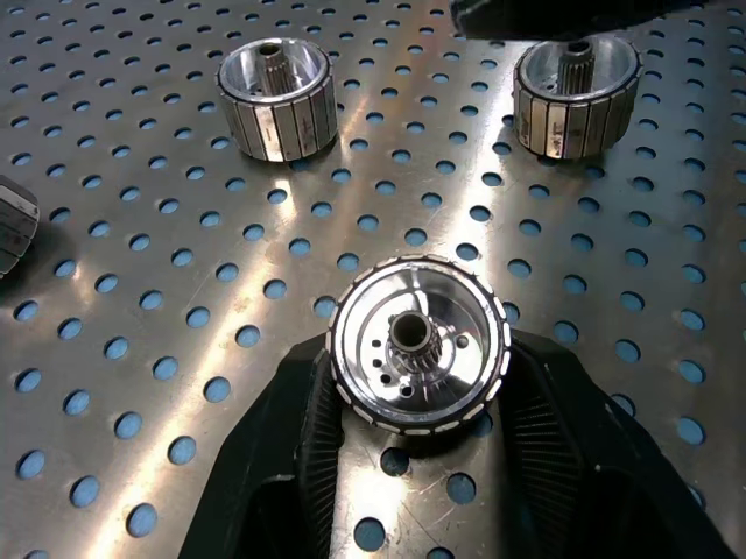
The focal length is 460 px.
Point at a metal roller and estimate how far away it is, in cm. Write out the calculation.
Pixel: (275, 84)
Edge pixels: (268, 38), (285, 159)
Size in pixels = √((285 − 268)² + (159 − 38)²) = 122 px
Actual size ≈ 3.7 cm
Depth = focal length × actual size ÷ size in pixels = 460 × 3.7 ÷ 122 = 14.0 cm
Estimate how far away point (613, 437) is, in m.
0.069
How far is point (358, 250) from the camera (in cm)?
13.1
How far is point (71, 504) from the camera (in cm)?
9.7
